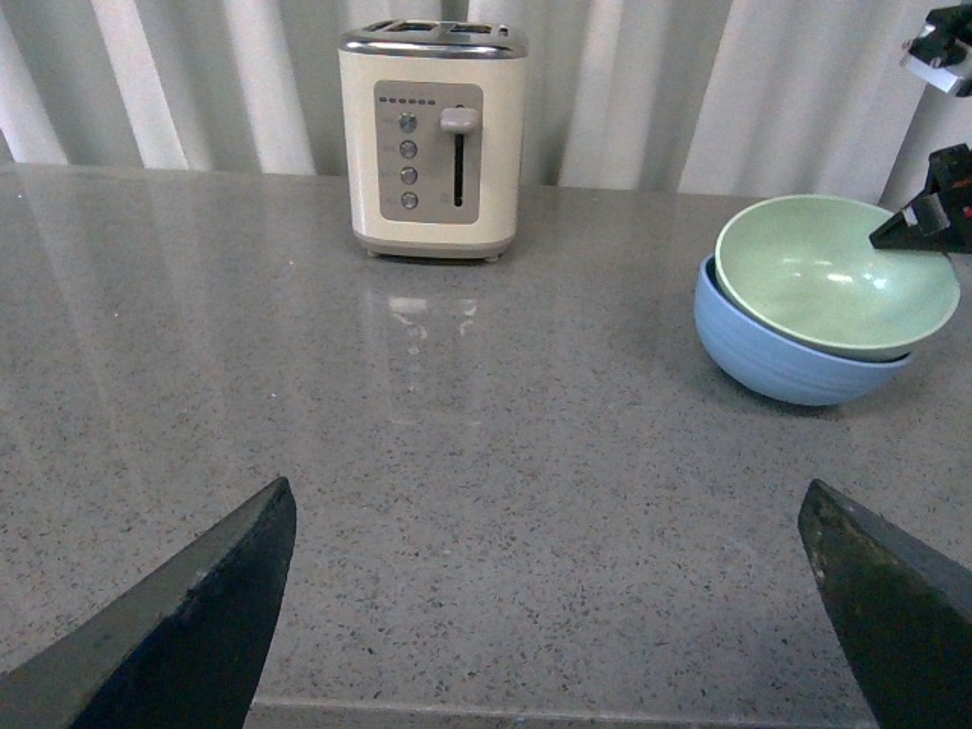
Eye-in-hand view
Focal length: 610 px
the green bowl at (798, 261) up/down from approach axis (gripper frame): 2.9 inches down
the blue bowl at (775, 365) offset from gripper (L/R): 6.1 inches right
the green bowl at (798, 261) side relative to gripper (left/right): right
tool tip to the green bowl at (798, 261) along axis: 12.7 inches
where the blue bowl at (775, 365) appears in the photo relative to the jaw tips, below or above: above
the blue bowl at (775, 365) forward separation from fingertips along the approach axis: 8.6 inches
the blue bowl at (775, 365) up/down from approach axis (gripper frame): 3.8 inches down
